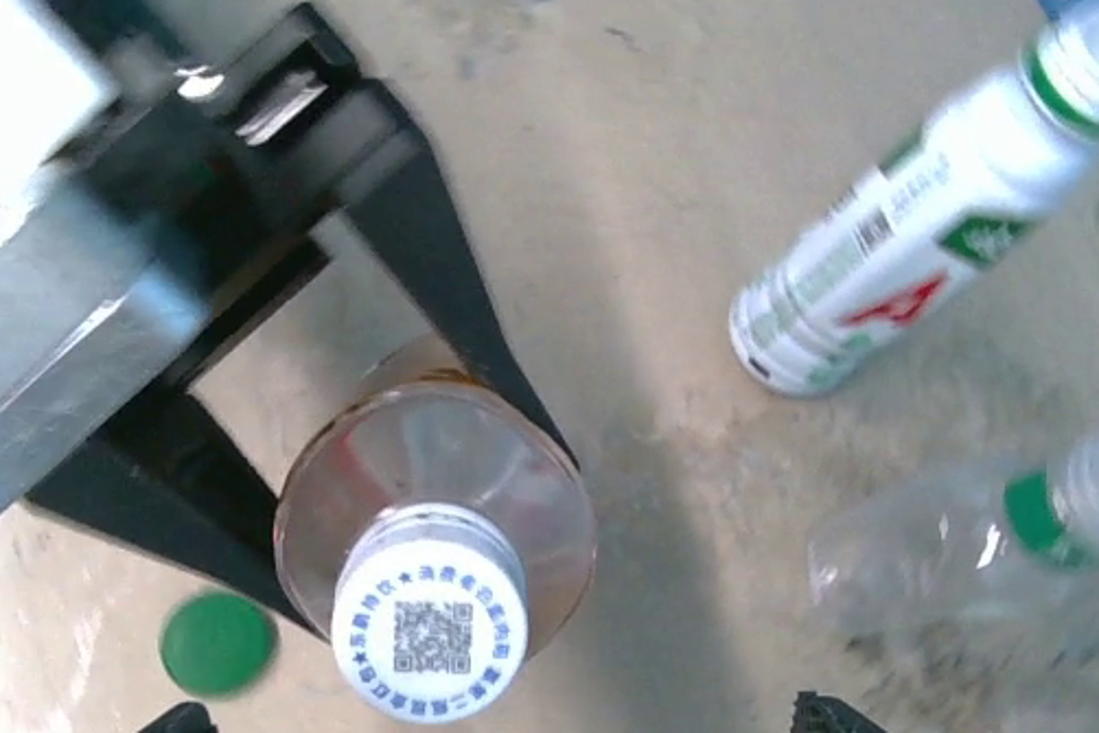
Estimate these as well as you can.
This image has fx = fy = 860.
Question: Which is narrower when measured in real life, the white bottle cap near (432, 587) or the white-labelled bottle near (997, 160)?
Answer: The white bottle cap.

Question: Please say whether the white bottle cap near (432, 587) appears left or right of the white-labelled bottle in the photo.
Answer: Left.

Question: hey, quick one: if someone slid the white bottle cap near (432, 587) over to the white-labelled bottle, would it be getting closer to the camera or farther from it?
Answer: Farther.

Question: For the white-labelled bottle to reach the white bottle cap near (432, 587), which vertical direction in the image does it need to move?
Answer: Down.

